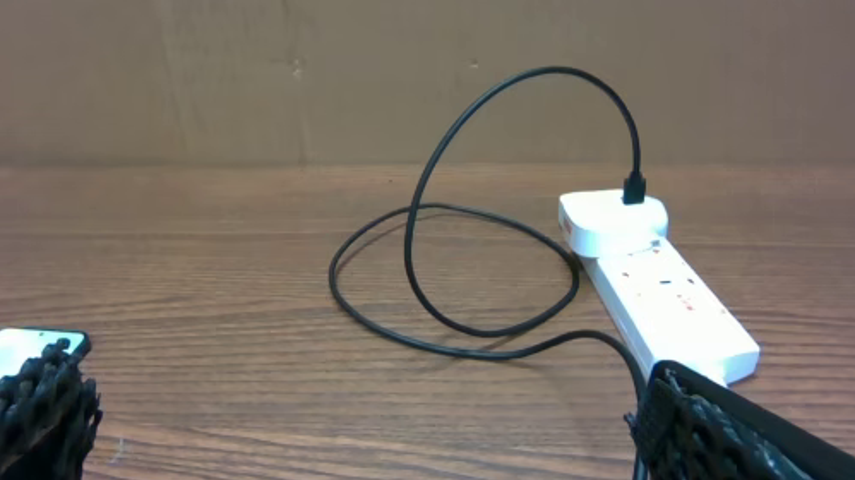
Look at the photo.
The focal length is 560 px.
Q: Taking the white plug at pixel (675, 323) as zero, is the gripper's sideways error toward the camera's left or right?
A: left
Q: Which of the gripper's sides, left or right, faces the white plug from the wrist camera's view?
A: right
